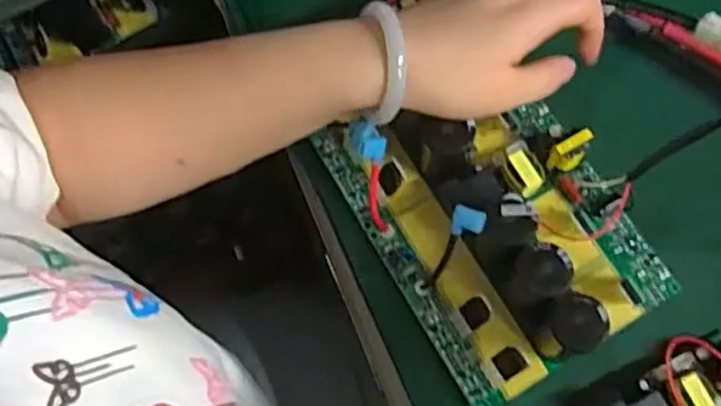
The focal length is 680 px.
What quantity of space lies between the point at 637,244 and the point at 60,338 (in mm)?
306

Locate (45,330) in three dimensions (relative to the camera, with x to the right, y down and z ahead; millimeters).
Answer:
(-116, 47, 259)

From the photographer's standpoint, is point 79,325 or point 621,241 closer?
point 79,325

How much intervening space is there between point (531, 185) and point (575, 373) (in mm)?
109

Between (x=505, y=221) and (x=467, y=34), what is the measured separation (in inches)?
3.85

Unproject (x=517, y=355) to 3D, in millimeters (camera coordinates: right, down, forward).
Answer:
(84, 81, 362)

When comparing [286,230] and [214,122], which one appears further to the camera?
[286,230]

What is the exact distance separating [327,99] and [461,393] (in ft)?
0.579

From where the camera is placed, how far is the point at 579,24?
0.364 metres

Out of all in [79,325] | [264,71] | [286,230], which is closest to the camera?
[79,325]

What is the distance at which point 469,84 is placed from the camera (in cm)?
33.8

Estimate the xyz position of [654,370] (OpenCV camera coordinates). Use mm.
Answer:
(162, 92, 370)

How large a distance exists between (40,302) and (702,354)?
0.319 metres

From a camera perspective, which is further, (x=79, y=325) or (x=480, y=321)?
(x=480, y=321)

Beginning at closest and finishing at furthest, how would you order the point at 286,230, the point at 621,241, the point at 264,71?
the point at 264,71
the point at 621,241
the point at 286,230

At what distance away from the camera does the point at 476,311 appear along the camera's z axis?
36.8 centimetres

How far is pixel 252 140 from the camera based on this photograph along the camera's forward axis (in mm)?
370

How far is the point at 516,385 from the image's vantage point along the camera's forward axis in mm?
374

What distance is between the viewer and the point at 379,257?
0.405m

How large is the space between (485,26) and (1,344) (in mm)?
251

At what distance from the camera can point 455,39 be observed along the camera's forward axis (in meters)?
0.339

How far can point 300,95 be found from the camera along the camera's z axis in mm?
347

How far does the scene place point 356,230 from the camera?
42.3 centimetres
